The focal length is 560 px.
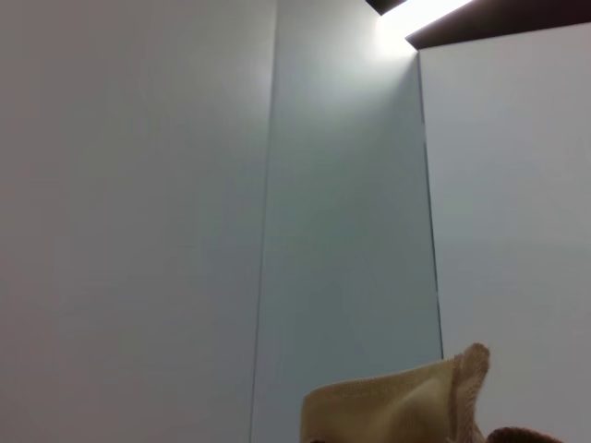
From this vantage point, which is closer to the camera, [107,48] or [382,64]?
[107,48]

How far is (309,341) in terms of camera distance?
2.300 feet

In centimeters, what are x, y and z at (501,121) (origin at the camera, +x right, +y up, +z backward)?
(39.5, 19.1, -105.6)

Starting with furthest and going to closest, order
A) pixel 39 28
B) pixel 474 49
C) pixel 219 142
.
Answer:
pixel 474 49
pixel 219 142
pixel 39 28

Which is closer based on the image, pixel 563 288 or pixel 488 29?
pixel 563 288

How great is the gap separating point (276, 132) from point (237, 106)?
75 millimetres

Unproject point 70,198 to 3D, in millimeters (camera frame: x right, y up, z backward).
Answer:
(-189, 22, -490)

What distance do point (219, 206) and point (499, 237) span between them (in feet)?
1.807

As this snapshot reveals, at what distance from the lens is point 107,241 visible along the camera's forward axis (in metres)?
0.511

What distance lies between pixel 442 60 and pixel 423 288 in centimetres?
49.1

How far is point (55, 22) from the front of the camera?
0.504 metres

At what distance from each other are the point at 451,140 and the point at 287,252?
0.519m

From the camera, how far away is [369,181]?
3.018ft

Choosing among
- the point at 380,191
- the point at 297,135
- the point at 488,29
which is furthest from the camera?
the point at 488,29

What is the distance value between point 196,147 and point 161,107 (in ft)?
0.190

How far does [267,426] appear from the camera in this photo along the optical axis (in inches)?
24.03

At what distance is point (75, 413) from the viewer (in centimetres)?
45.3

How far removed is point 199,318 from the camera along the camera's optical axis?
577mm

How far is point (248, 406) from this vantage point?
599 millimetres

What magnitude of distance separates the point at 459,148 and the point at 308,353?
566mm

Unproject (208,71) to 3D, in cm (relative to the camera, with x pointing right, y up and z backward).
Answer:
(-9.5, 18.0, -66.5)

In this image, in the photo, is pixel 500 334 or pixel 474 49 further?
pixel 474 49

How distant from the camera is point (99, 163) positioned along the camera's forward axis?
0.520m
